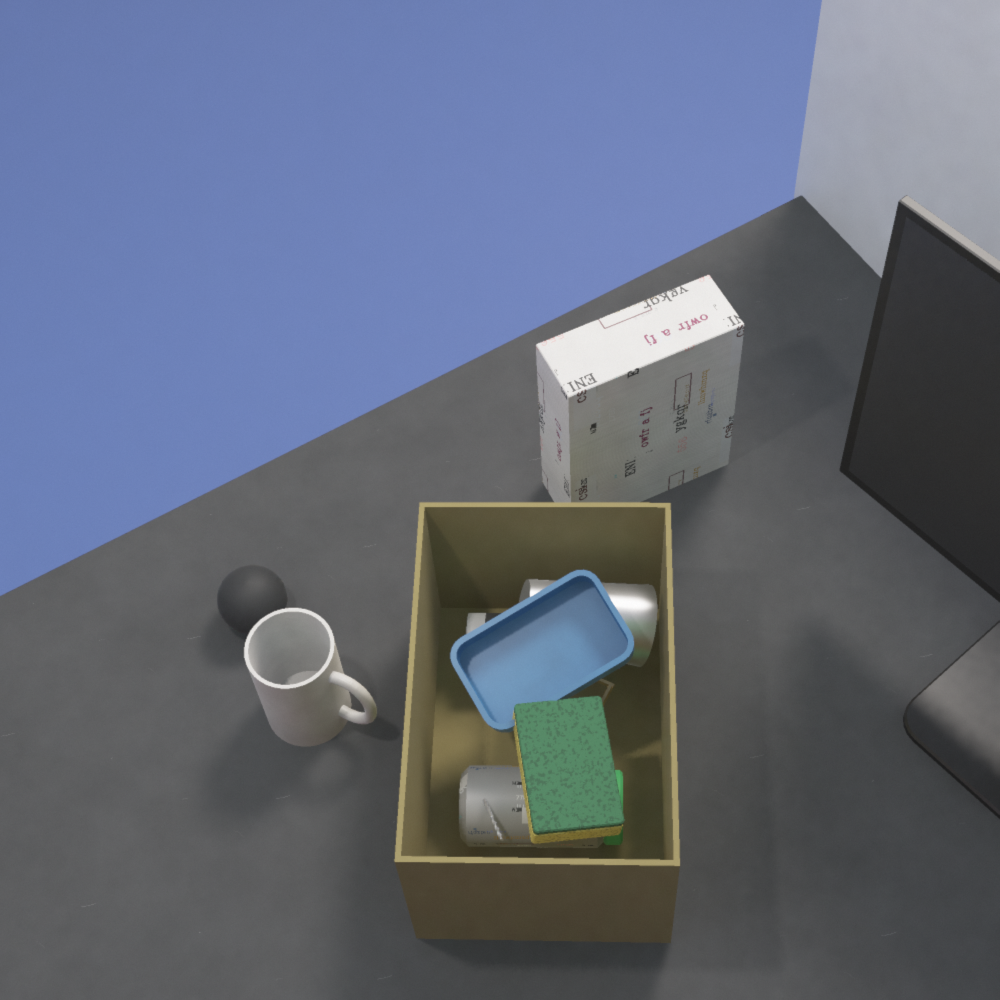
The mug at 294,660 — depth in metres? No need to be exact. 1.4
I'd like the distance from the camera to the tray at 543,648. Give it in metres. No need to be exact. 1.3
Nearer to camera: the ball at 250,596, or the surface at 675,883? surface at 675,883
Please estimate how far the mug at 294,660 lies from the box at 640,397. Give it in metres. No need to be exact. 0.4
Say the depth of the box at 640,397. Give it in metres. No need to be exact. 1.4
I'm trying to tell which is farther from the camera, the surface at 568,932 or the surface at 51,5. surface at 51,5
From the tray at 543,648, how far is the ball at 250,596 in metres? No need to be exact. 0.3
Where along the depth axis is the surface at 561,653, counting from the camera in metres? No need to be exact. 1.3
